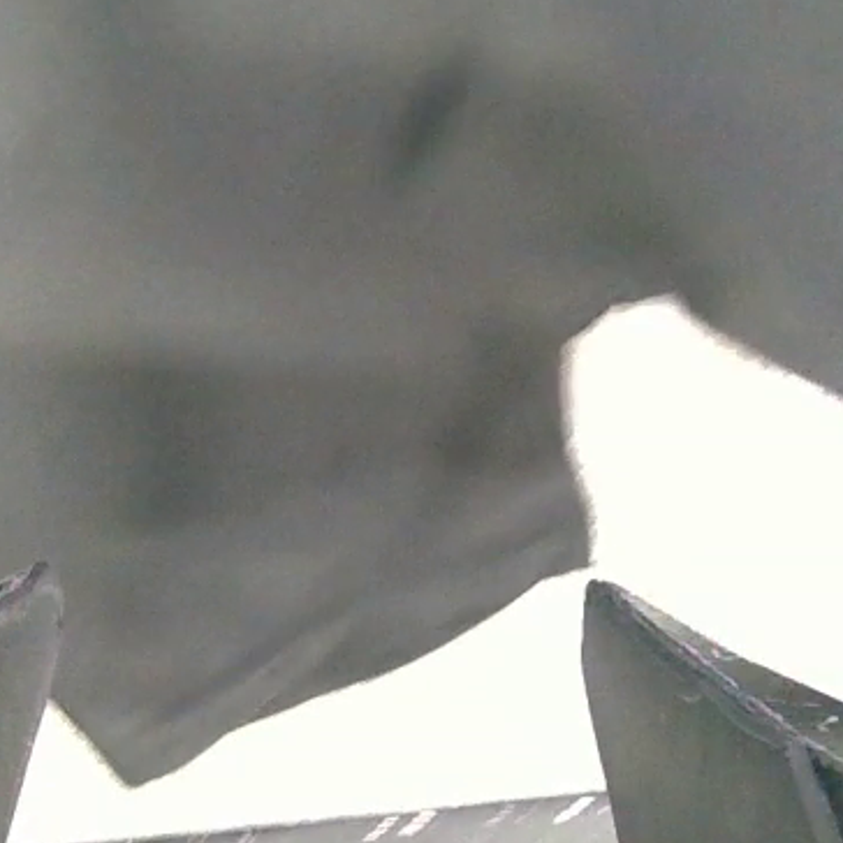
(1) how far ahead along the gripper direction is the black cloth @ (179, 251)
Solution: about 2.6 in
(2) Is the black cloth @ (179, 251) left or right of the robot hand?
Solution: left
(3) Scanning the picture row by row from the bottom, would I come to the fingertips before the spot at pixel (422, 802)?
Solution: no
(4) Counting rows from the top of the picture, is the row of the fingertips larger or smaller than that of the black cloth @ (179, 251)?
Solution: larger
